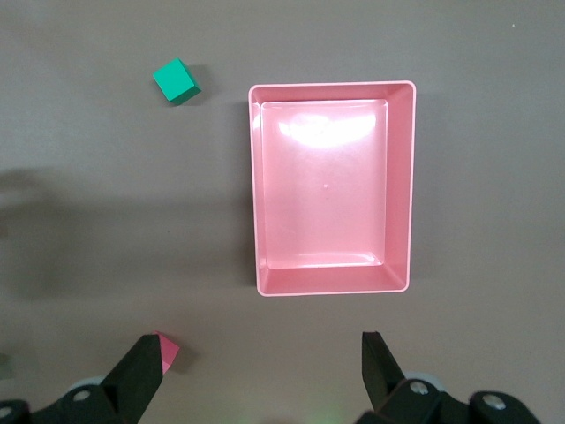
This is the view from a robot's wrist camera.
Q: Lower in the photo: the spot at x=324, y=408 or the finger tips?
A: In the photo, the spot at x=324, y=408 appears lower than the finger tips.
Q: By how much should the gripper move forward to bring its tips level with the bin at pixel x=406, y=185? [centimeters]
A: Close to 37.0 cm.
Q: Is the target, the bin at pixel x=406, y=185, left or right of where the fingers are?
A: Easy: right.
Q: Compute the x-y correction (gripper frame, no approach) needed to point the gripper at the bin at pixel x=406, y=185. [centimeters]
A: You'd move 20.3 cm to the right and 6.0 cm up.
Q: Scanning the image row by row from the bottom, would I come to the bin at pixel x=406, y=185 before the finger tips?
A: No.
